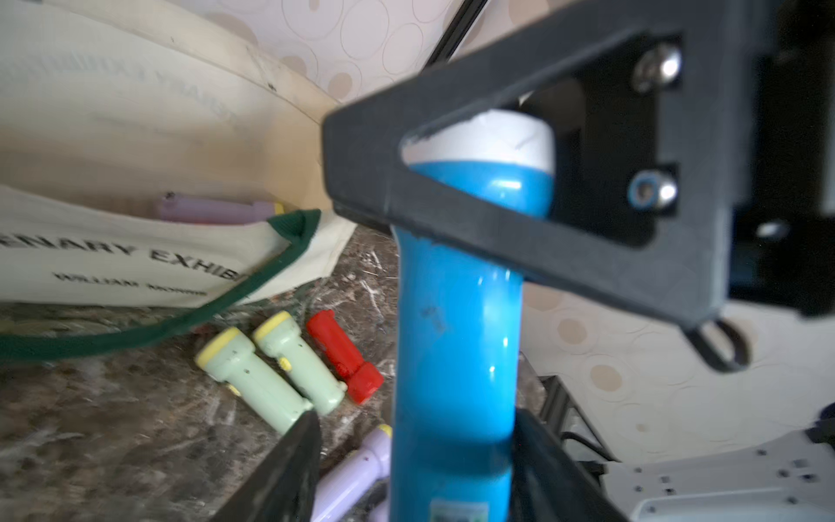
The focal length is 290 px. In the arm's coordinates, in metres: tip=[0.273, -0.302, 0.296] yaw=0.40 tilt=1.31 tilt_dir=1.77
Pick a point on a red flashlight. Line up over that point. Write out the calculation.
Red flashlight: pixel (363, 379)
Where the gripper would land: (413, 426)
Error right in the image ≈ 0.100 m (measured in the arm's xy plane; from this camera angle, the point appears left of the landing spot)
Error up in the image ≈ 0.126 m
Image right, in the arm's axes = (cos(yaw), sin(yaw)) = (cos(0.40), sin(0.40)) = (0.921, 0.389)
Image up, in the arm's axes = (-sin(yaw), cos(yaw)) = (-0.389, 0.921)
Move = error right · image right + error up · image up = 0.100 · (0.921, 0.389) + 0.126 · (-0.389, 0.921) = (0.043, 0.155) m
New position = tip + move = (0.273, -0.302) + (0.043, 0.155) = (0.316, -0.147) m
Length of the move = √(0.043² + 0.155²) = 0.161 m
Lined up to begin with (within 0.02 m)? 0.161 ≥ 0.02, so no
